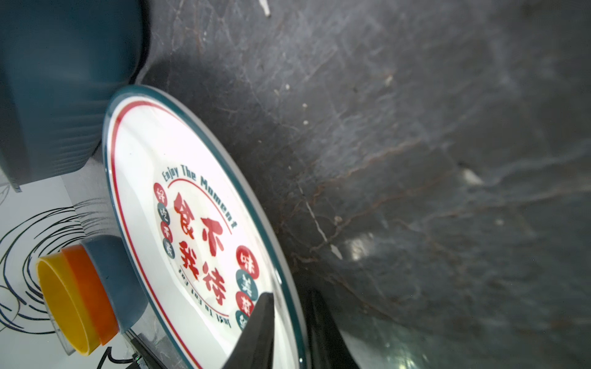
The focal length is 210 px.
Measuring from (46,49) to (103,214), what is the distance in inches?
13.58

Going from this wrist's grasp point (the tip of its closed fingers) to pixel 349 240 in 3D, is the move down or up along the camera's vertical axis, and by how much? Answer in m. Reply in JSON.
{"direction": "up", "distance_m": 0.031}

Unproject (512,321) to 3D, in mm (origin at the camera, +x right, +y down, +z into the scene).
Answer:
(58, 34, 54)

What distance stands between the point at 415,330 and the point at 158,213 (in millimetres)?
181

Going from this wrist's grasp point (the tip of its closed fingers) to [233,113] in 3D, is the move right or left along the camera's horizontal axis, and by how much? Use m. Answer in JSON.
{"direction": "left", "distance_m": 0.024}

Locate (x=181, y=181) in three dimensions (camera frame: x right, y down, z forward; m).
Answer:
(-0.067, -0.001, 0.130)

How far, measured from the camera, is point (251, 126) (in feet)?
0.30

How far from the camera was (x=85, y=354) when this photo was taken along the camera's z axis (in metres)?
0.22

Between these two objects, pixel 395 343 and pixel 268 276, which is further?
pixel 268 276

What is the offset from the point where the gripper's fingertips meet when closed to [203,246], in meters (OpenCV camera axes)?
(-0.055, -0.011, 0.042)

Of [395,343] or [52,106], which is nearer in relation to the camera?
[395,343]

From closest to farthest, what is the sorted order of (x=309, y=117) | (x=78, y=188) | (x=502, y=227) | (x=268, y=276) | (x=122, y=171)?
1. (x=502, y=227)
2. (x=309, y=117)
3. (x=268, y=276)
4. (x=122, y=171)
5. (x=78, y=188)

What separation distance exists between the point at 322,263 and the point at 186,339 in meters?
0.16

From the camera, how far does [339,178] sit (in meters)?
0.07

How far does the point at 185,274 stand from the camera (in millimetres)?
170

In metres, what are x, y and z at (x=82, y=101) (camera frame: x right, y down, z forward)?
(-0.128, -0.047, 0.127)

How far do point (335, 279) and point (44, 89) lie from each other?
0.16 metres

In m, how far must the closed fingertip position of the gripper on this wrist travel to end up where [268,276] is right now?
0.01

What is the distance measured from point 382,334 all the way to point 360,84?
84 mm

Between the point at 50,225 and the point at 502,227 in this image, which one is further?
the point at 50,225

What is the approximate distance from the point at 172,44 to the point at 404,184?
0.13m

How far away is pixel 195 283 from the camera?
163mm

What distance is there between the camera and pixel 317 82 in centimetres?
6.8

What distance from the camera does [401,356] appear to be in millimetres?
76

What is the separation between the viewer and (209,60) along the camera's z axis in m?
0.10

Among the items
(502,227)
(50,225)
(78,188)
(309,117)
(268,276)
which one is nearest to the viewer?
(502,227)

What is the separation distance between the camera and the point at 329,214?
0.257 feet
